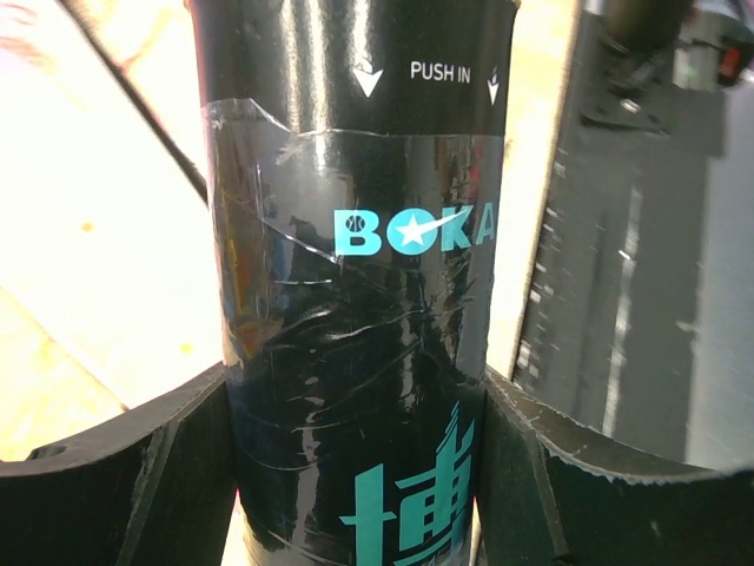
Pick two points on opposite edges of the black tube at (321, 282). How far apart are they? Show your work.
True span ≈ 5.5 cm
Endpoints: (222, 282), (491, 282)
Span in pixels = 491 - 222 = 269 px
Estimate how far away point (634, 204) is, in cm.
35.1
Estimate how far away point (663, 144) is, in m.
0.366
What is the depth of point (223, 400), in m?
0.107
